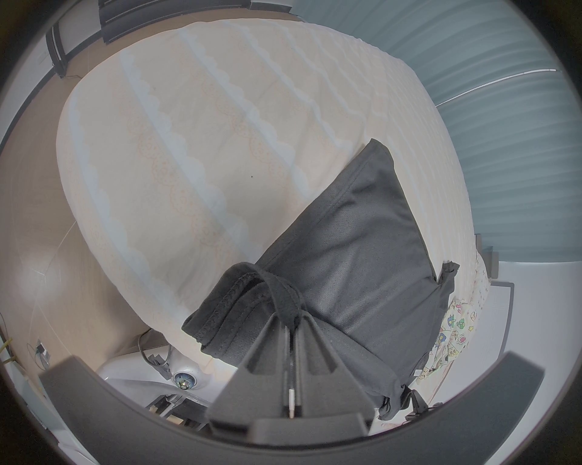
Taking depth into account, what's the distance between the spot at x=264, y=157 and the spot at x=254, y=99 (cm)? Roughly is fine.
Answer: roughly 7 cm
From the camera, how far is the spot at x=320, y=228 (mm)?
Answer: roughly 138 mm
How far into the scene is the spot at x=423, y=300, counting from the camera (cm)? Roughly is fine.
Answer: roughly 25 cm
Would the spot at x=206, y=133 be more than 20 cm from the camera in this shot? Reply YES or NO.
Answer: NO
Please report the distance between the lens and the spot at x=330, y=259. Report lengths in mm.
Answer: roughly 143 mm
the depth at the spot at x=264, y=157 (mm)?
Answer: roughly 131 mm
